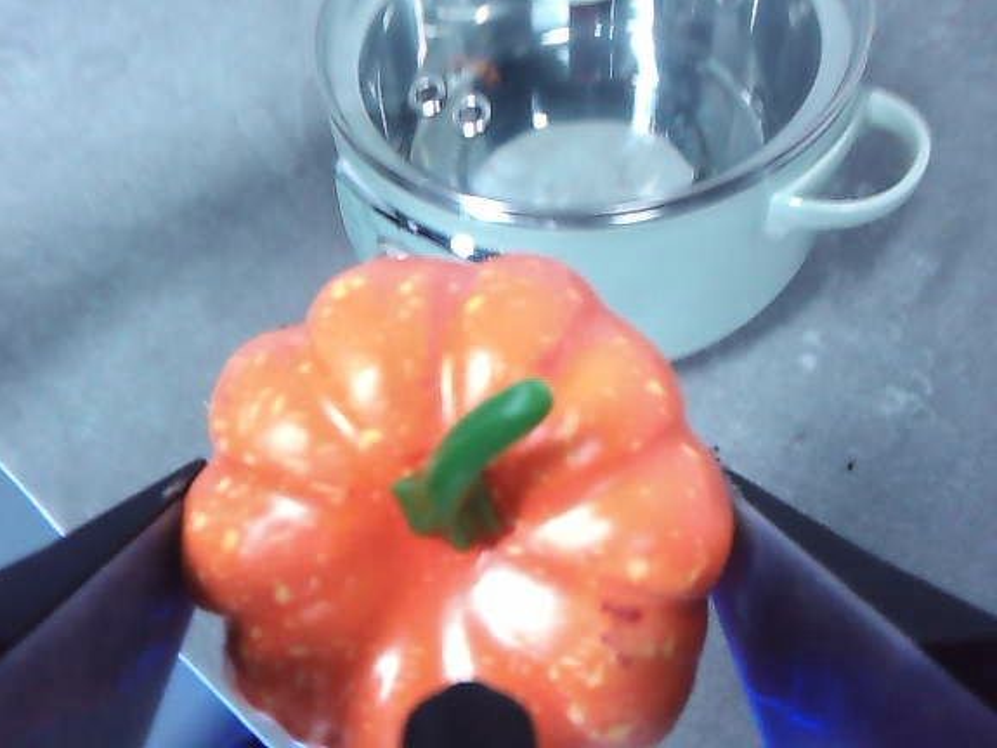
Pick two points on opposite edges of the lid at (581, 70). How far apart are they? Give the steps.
Real size ≈ 23.0 cm
Edge pixels: (321, 70), (860, 70)
Size in pixels = 860 - 321 = 539 px
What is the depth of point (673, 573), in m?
0.084
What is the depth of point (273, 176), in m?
0.520
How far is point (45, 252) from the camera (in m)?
0.511
